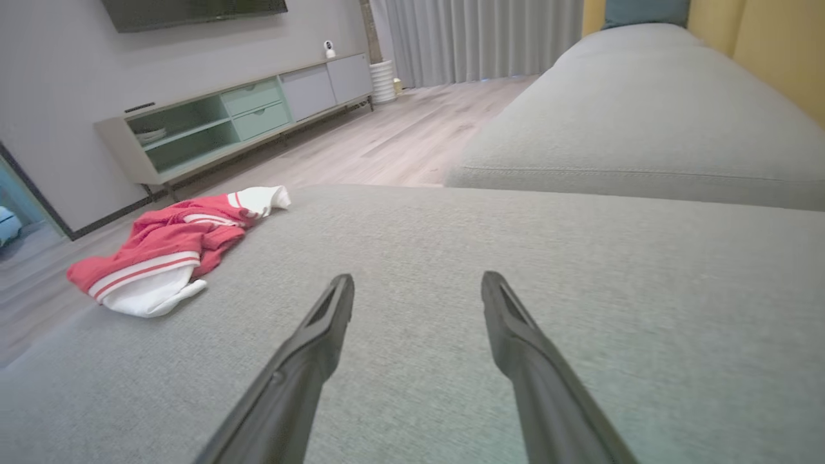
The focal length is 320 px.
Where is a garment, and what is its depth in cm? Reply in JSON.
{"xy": [168, 258], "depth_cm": 30.2}
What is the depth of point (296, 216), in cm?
39.4
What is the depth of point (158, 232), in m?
0.335
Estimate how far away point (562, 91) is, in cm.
71.1
